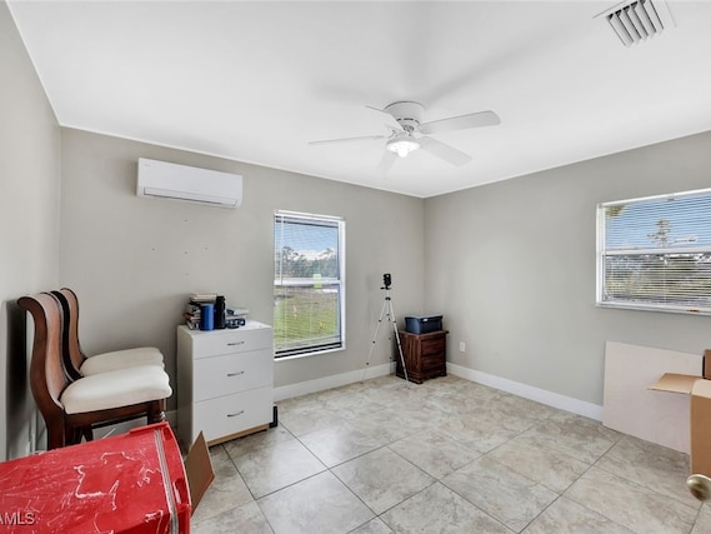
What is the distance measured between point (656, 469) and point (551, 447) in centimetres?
61

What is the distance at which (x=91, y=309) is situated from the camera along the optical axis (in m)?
2.54

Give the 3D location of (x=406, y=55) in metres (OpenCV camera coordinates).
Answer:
(0.25, -1.05, 1.69)

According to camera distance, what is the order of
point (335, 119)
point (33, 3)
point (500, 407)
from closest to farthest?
point (33, 3)
point (335, 119)
point (500, 407)

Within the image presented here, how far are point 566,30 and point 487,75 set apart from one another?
0.39 meters

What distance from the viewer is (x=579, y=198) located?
325 cm

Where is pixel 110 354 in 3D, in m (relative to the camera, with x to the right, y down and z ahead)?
(-1.72, 0.61, 2.33)

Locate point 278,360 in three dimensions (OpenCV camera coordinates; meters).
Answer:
(-0.80, 0.96, 3.46)

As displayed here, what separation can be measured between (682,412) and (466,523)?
1999 millimetres

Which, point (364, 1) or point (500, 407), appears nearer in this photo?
point (364, 1)

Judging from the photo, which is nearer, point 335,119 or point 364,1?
point 364,1

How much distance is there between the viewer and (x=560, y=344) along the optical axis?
3382 millimetres

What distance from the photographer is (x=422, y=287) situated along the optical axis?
4.78 meters

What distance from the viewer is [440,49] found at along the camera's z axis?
1.64 m

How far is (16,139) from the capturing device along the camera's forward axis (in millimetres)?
1495

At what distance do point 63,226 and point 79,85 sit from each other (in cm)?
106

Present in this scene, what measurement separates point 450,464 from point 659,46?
264cm

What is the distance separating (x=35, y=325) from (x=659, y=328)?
13.4ft

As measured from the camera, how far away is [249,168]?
3289 millimetres

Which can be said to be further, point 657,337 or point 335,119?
point 657,337

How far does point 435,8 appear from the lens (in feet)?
4.60

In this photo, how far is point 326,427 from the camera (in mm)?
2884

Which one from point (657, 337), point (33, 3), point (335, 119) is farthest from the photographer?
point (657, 337)
